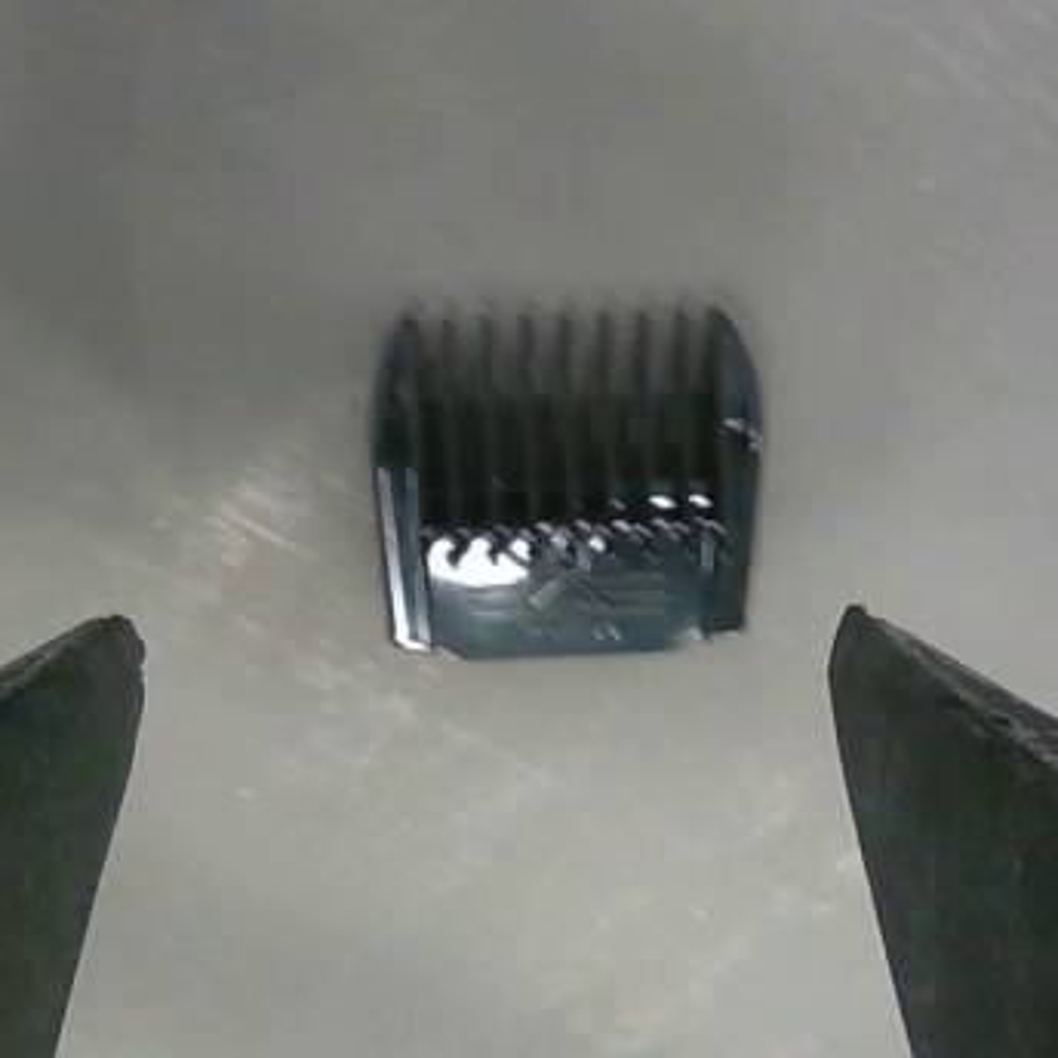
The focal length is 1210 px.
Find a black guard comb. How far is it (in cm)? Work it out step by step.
Position in the image: (570, 487)
Endpoints: (373, 487), (758, 478)
Span in pixels = sqrt((758 - 373)^2 + (487 - 478)^2) = 385 px
Physical span: about 4.9 cm
Depth = focal length * physical span / span in pixels = 1210 * 4.9 / 385 = 15.4 cm
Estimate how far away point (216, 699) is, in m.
0.181
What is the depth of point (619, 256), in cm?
14.6
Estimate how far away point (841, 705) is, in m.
0.147
